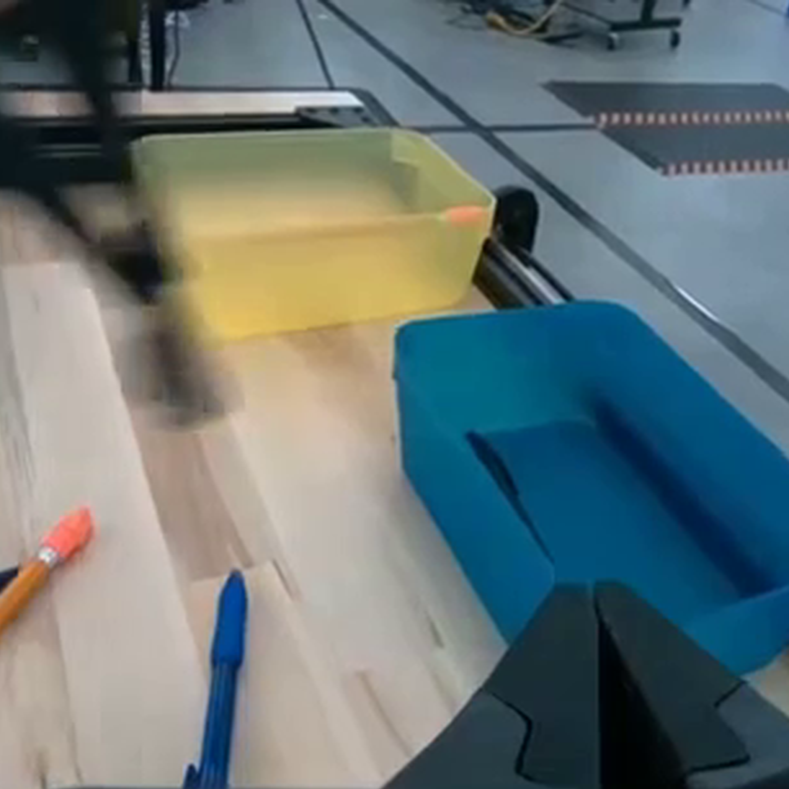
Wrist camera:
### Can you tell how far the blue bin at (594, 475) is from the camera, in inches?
16.2 in

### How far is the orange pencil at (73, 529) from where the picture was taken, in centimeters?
32.8 cm

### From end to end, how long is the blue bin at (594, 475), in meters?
0.204 m

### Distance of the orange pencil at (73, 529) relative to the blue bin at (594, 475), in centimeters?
23.3 cm

